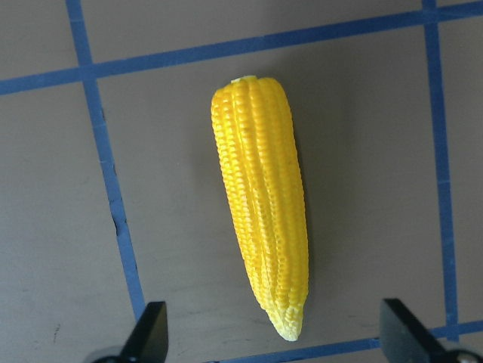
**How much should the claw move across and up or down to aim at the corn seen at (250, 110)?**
Left 8 millimetres; up 94 millimetres

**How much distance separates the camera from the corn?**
199 millimetres

